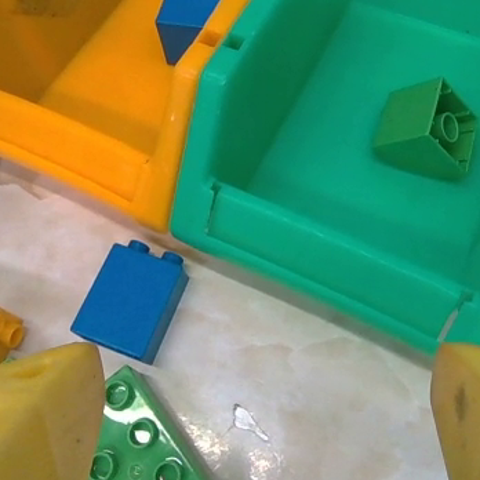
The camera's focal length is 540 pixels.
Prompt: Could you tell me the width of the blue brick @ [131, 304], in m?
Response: 0.034 meters.

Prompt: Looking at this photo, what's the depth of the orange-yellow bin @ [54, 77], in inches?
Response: 11.1 inches.

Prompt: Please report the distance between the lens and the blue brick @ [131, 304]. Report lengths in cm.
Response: 21.1 centimeters.

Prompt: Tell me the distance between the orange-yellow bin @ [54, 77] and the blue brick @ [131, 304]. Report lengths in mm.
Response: 135 millimeters.

